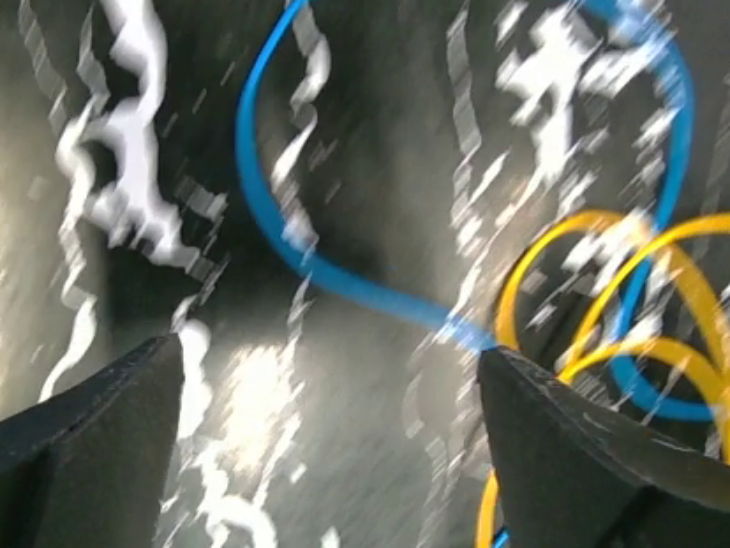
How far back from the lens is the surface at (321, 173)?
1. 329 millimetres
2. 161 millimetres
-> 2.
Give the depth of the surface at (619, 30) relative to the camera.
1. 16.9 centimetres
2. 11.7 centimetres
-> 1.
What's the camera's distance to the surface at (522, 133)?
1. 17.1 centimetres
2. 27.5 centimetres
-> 1.
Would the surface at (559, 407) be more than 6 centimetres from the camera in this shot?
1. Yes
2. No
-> 1.
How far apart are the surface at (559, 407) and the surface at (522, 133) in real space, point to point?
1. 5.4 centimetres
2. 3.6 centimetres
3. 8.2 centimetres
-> 3.
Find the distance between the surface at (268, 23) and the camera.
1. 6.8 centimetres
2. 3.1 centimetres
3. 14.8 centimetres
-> 3.
